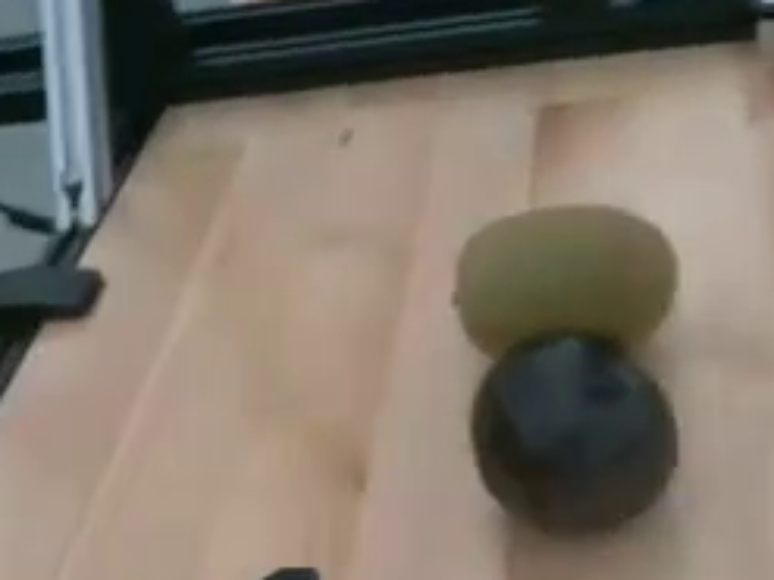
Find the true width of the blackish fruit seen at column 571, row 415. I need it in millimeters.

Probably around 54 millimeters.

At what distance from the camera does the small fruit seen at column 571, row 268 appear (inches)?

It's 12.4 inches away.

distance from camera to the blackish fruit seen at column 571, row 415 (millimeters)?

It's about 267 millimeters away.

